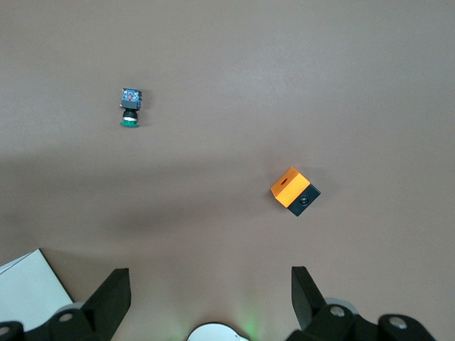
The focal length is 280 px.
1. For this image, determine the depth of the orange block. [meters]
0.563 m
2. Let's figure out how wide the orange block is. [meters]
0.070 m
